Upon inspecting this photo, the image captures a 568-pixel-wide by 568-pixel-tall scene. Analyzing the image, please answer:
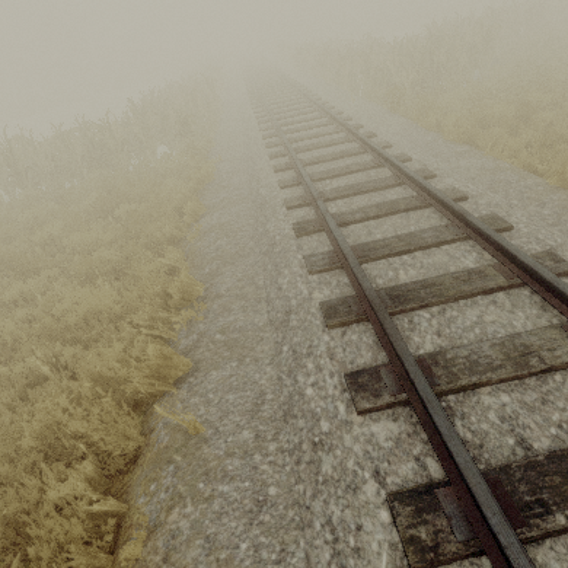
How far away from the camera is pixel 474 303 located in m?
4.37

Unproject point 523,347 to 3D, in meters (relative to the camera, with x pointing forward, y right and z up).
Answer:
(3.59, 1.91, -0.51)

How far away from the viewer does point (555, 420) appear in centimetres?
296

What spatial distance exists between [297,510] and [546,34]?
26.7m

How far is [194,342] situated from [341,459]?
2.57 m

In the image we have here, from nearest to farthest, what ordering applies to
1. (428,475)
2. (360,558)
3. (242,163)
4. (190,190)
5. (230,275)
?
1. (360,558)
2. (428,475)
3. (230,275)
4. (190,190)
5. (242,163)

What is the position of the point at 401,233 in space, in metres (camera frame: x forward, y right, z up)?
(6.09, 1.53, 0.62)

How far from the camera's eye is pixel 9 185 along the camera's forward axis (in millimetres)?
16010

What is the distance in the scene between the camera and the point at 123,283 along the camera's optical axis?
758 cm

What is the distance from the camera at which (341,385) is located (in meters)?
3.71

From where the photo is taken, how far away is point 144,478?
148 inches

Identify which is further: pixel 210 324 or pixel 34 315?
pixel 34 315

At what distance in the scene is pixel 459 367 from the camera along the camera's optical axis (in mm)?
3529

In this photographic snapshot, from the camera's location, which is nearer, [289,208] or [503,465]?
[503,465]

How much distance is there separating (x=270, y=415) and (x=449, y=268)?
8.58 ft

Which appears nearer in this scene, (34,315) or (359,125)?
(34,315)

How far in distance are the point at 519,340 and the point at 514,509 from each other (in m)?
1.62

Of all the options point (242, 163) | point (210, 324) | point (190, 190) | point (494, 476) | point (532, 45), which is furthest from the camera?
point (532, 45)

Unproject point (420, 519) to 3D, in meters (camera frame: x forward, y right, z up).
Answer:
(2.48, 0.78, -1.34)

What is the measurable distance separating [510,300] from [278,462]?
2.64 metres

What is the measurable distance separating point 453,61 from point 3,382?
17.1 m

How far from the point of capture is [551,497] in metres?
2.43
